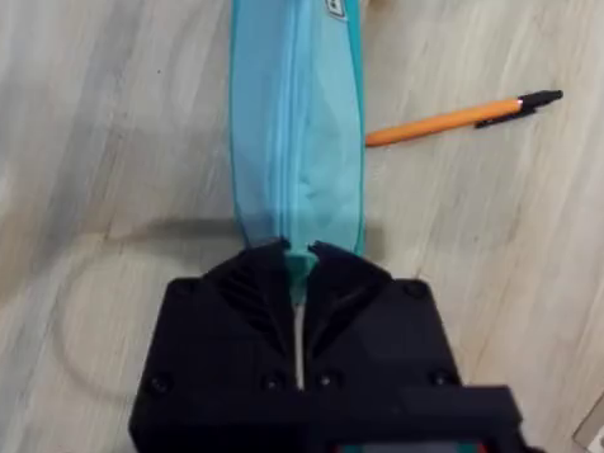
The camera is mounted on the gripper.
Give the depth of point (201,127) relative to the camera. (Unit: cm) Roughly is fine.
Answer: 30 centimeters.
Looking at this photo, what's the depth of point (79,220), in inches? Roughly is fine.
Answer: Somewhere near 12 inches.
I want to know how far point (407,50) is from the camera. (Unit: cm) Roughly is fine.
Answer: It's roughly 32 centimeters from the lens.
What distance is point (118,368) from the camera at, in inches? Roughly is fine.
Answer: Point (118,368) sits about 12 inches away.
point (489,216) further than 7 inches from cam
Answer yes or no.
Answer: Yes
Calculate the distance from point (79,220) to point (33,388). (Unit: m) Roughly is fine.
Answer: ~0.12 meters
